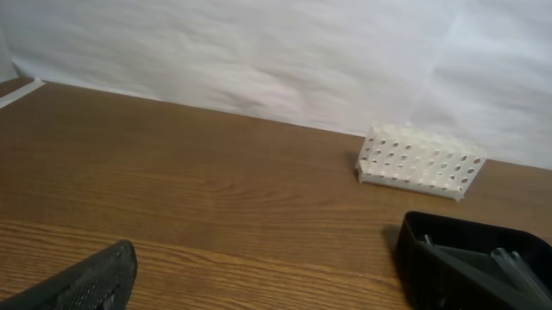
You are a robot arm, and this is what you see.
How far should the hand move laterally to line up with the white perforated rack seen at <412, 159> in inches? right 8.4 in
Tell me how much farther the gripper must advance to line up with the white perforated rack seen at <412, 159>. Use inches. ~13.9 in
